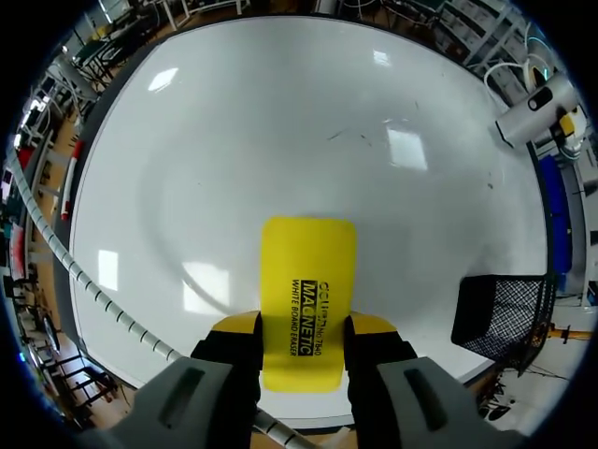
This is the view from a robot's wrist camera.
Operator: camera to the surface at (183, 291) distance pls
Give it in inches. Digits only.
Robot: 5.0
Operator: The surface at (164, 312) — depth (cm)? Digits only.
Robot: 12.4
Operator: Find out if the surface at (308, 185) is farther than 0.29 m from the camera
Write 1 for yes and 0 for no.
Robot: 0
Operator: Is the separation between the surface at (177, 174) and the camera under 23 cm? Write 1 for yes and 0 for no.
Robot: 1
